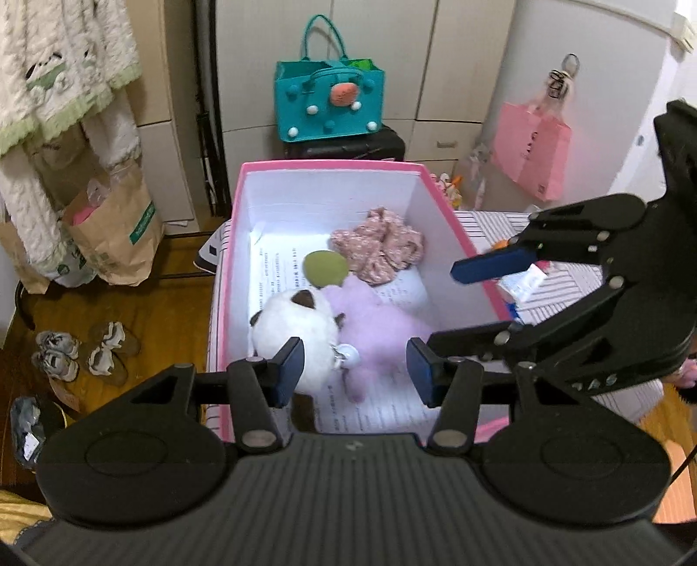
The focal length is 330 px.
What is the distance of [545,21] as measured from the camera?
0.750 metres

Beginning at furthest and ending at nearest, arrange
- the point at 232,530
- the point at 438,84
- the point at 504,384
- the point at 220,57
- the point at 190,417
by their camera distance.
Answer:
the point at 438,84 > the point at 220,57 > the point at 504,384 > the point at 190,417 > the point at 232,530

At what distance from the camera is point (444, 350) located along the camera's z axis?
0.164 meters

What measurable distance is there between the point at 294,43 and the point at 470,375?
3.277 feet

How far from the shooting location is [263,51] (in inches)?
30.27

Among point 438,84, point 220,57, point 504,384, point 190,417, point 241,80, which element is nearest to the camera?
point 190,417

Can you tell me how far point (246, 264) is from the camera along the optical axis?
13.12 inches

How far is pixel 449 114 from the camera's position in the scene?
1140 mm

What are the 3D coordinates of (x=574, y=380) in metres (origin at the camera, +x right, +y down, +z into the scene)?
(0.085, 0.043, 0.097)

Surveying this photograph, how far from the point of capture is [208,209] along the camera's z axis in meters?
1.320

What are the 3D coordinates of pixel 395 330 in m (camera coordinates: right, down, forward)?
(0.040, 0.056, 0.289)

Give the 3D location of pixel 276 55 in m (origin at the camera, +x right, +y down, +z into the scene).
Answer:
(-0.221, -0.626, 0.791)

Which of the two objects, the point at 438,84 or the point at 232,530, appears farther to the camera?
the point at 438,84

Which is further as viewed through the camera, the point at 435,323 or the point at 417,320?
the point at 435,323

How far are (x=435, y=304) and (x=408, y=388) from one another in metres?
0.098

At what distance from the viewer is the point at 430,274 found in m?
0.353

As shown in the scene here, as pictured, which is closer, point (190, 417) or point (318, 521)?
point (318, 521)

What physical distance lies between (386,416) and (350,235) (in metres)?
0.200

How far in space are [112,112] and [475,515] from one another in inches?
45.42

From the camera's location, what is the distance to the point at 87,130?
68.7 centimetres

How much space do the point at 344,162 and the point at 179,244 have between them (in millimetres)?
1145

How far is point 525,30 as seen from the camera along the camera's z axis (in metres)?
0.856

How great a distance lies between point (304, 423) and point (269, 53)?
0.947 meters
